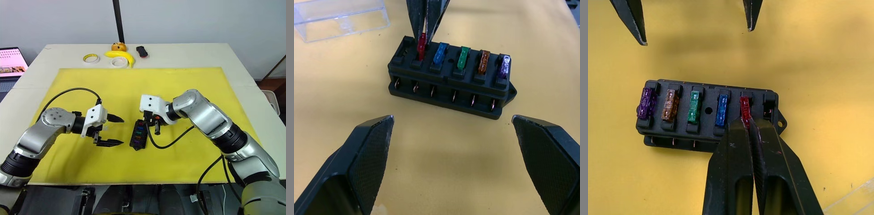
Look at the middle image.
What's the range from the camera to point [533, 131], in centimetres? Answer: Approx. 8.0 centimetres.
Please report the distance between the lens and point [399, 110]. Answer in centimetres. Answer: Approx. 15.6 centimetres.
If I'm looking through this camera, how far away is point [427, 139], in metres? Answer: Approx. 0.140 metres.
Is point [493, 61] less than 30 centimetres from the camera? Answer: Yes.
